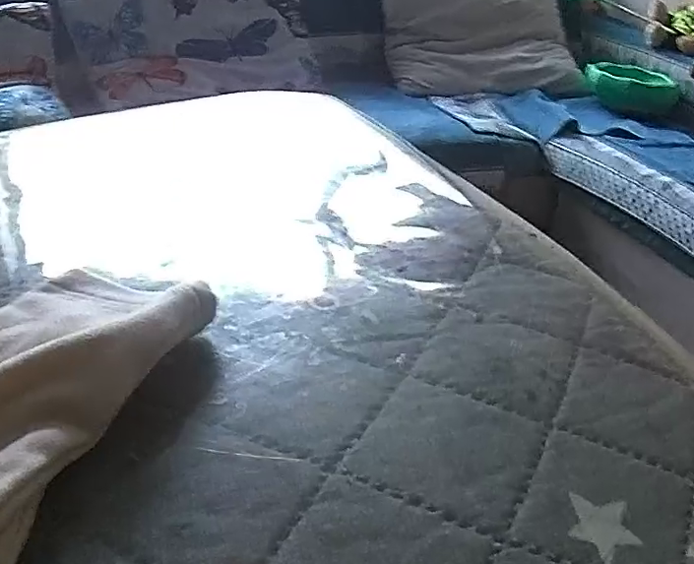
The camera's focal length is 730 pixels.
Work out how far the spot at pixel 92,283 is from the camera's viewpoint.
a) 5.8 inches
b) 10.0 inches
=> b) 10.0 inches
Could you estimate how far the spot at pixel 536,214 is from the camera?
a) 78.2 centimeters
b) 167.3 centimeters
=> b) 167.3 centimeters
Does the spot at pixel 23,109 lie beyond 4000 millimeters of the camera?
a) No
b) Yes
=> a) No
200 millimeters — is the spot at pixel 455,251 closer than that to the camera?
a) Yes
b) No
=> b) No
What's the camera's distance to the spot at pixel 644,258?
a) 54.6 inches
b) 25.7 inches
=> a) 54.6 inches
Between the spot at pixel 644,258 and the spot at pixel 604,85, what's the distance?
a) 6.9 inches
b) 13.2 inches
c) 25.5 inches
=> c) 25.5 inches
